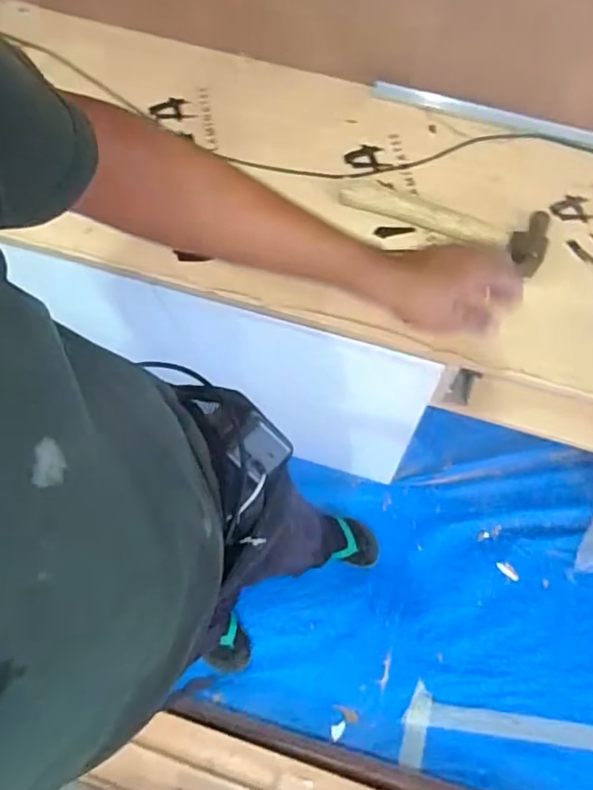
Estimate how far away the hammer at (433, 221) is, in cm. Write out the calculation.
Opposite edges: (347, 181), (544, 261)
Physical span parallel to the image plane ≈ 27.9 cm
Span in pixels = sqrt((544 - 347)^2 + (261 - 181)^2) = 213 px
Focal length ≈ 540 px
Depth = focal length * physical span / span in pixels = 540 * 27.9 / 213 = 70.7 cm
